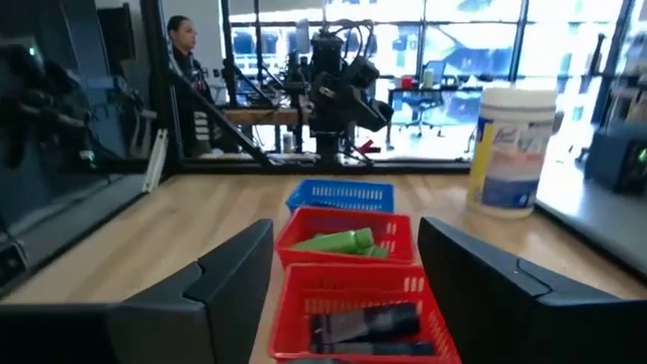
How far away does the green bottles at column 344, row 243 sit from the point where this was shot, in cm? 37.4 cm.
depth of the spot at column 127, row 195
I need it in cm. 65.7 cm.
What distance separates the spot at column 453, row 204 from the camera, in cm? 60.3 cm.
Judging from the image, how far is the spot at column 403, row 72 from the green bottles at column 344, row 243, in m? 4.358 m.
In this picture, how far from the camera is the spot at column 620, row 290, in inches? 14.7 in.
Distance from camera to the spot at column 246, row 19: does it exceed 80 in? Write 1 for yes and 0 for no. 1
